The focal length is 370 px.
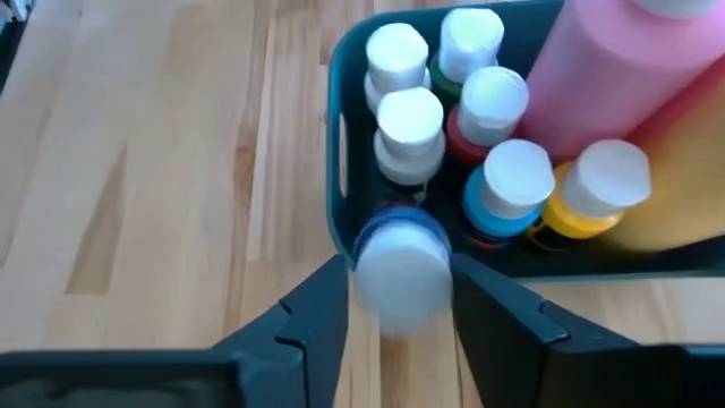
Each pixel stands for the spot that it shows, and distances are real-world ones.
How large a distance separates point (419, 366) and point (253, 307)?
109 millimetres

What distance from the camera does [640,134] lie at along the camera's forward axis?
145 millimetres

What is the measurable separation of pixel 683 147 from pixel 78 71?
41.0 cm

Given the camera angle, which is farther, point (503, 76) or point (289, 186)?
point (289, 186)

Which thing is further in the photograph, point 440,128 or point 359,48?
point 359,48

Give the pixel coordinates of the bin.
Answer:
(341, 170)

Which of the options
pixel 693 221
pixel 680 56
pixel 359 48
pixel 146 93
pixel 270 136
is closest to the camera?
pixel 680 56

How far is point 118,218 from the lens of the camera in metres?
0.26

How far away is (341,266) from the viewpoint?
94 mm

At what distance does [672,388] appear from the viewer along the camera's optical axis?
1.46 inches

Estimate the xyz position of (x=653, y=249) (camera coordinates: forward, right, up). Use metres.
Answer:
(0.178, 0.139, -0.022)

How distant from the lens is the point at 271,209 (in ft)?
0.83

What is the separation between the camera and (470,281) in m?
0.09

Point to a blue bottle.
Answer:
[399, 260]

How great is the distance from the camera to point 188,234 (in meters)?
0.25

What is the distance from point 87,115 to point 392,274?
1.039 ft

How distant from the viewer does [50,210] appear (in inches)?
10.50

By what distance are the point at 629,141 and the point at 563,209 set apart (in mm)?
37

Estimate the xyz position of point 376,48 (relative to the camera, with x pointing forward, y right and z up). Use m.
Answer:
(0.161, 0.003, 0.069)
